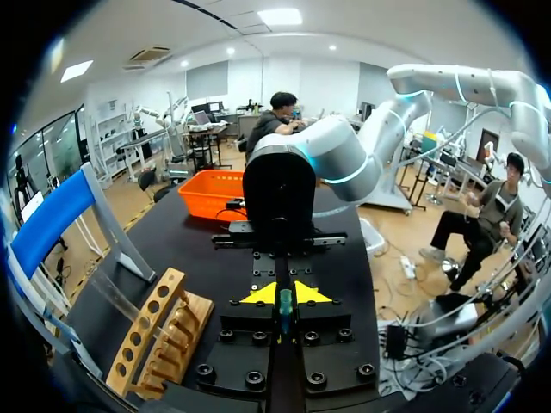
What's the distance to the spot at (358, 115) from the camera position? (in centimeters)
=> 425.1 cm
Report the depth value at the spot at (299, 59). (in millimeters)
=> 3523 mm
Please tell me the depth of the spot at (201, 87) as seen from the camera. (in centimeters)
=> 428.1 cm
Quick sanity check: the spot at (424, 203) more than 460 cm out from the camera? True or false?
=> false
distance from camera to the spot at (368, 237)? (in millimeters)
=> 1289 mm
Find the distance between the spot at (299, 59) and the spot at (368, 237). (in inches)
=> 190.6 in
